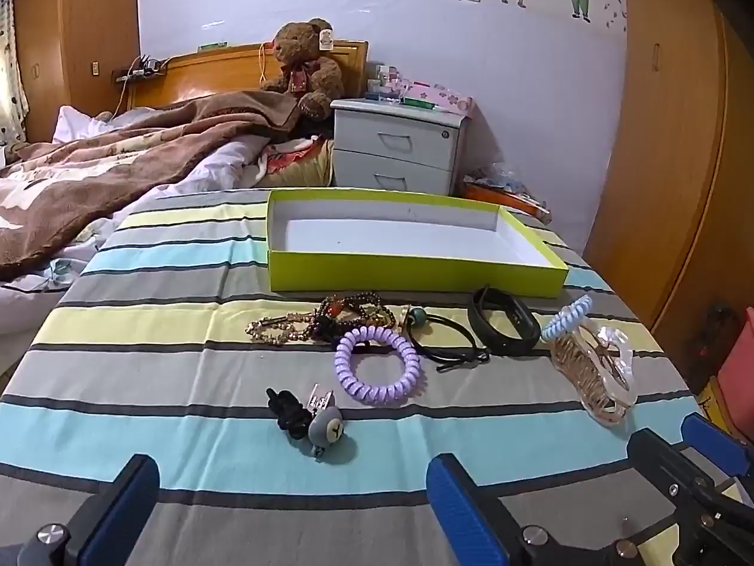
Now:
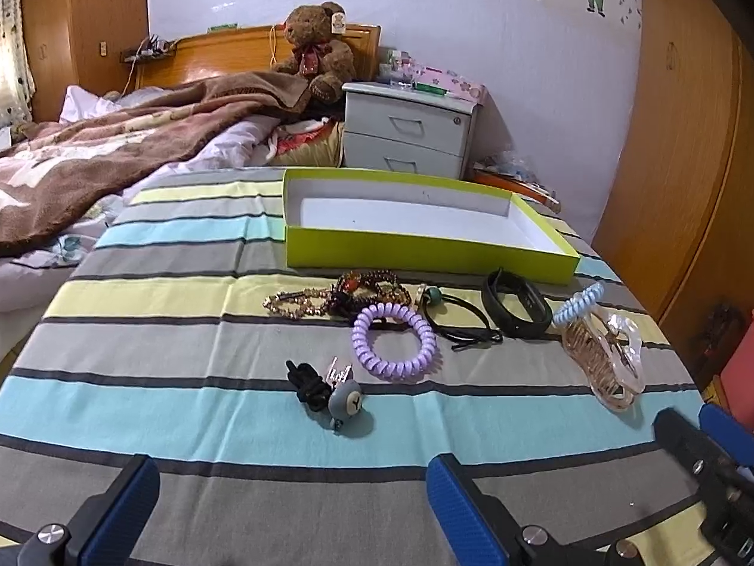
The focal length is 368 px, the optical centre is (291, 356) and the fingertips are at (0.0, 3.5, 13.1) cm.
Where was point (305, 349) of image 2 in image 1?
[287, 376]
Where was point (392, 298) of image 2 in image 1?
[376, 320]
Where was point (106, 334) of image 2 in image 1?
[93, 361]
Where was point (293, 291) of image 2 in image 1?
[276, 316]
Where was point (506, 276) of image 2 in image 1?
[492, 292]
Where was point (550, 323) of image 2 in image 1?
[539, 339]
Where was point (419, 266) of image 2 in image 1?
[404, 286]
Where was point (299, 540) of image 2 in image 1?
out of view
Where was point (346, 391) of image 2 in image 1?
[327, 418]
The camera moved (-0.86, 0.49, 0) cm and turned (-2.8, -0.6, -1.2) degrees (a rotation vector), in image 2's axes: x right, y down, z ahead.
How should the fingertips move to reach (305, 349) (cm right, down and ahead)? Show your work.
Same point in image 1: (287, 376)
Lens distortion: small
With the camera's turn undone = (287, 376) rotated by (2.8, 0.6, 1.2) degrees = (291, 358)
Shift in x = 291 - 305 = -14 px
Pixels from centre = 291 - 291 = 0 px
Depth = (focal length * move right - pixels from centre * move ahead) / shift = (368 * (-0.86) - 0 * 0) / (-14) = (-316.48 - 0) / (-14) = -316.48 / (-14) = 22.6 cm
Right of the camera = (x - centre x) * depth / focal length = (305 - 291) * 22.6 / 368 = 0.9 cm
Down from the camera = (y - centre y) * depth / focal length = (349 - 356) * 22.6 / 368 = -0.4 cm
From the fingertips = (right, down, depth) - fingertips = (0.9, -0.4, 22.6) - (0.0, 3.5, 13.1) = (0.9, -3.9, 9.5) cm
Between the fingers? no
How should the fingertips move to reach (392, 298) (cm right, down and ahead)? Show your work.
Same point in image 1: (376, 320)
Lens distortion: too large to triangulate
Depth ≈ 23.9 cm
Right of the camera ≈ 6.8 cm
Down from the camera ≈ -3.9 cm
From the fingertips = (right, down, depth) - fingertips = (6.8, -3.9, 23.9) - (0.0, 3.5, 13.1) = (6.8, -7.4, 10.8) cm
Between the fingers? no
